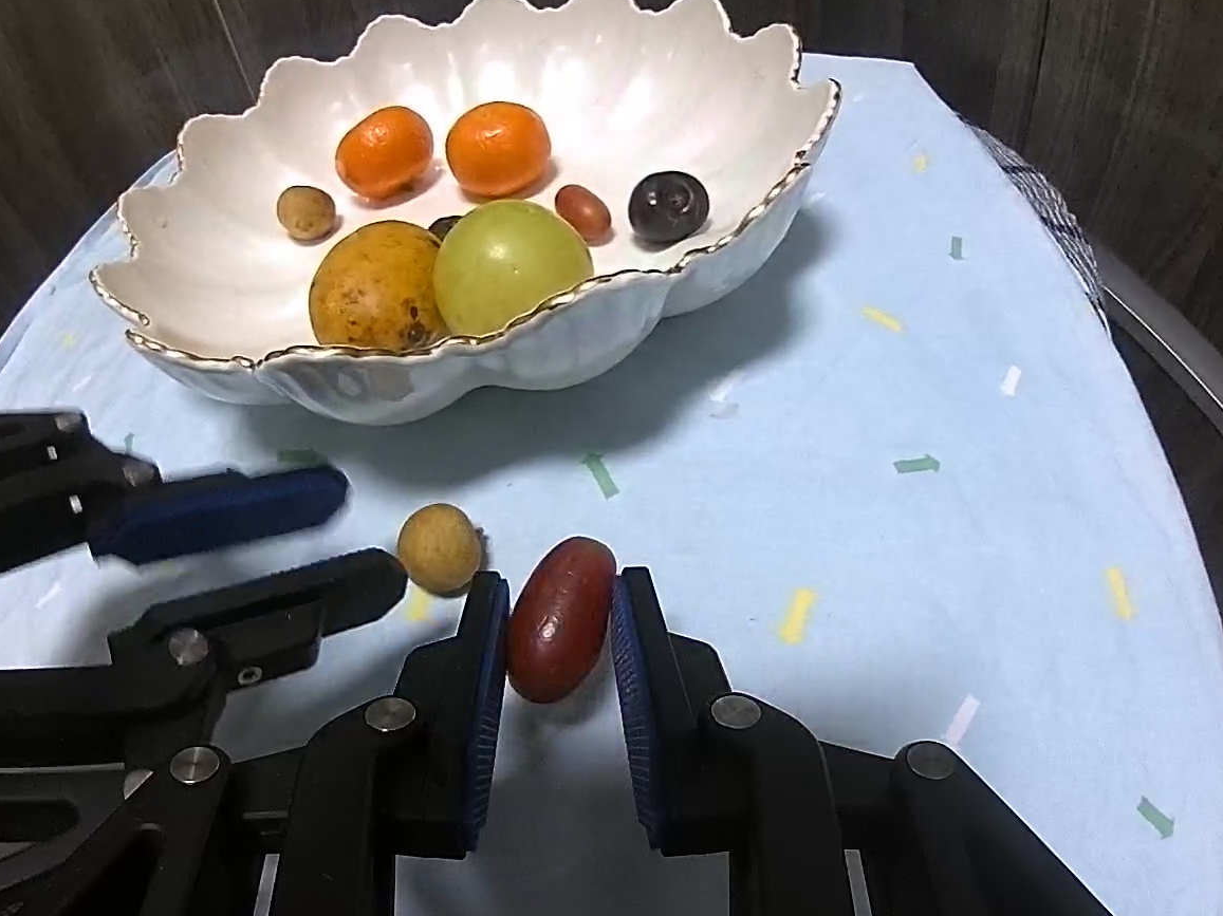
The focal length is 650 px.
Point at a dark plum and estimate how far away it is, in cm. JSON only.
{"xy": [667, 207], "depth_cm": 21.5}
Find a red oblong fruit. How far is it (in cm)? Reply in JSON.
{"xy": [561, 618], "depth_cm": 11.5}
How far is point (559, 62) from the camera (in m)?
0.304
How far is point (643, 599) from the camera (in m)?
0.107
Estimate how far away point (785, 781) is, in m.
0.064
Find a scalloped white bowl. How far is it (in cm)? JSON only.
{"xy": [771, 109], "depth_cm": 21.4}
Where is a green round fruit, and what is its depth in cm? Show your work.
Position in the image: (512, 267)
Edges: (435, 301), (567, 222)
Span in pixels = sqrt((567 - 435)^2 + (301 - 222)^2) = 154 px
Actual span ≈ 4.5 cm
Depth = focal length * actual span / span in pixels = 650 * 4.5 / 154 = 19.0 cm
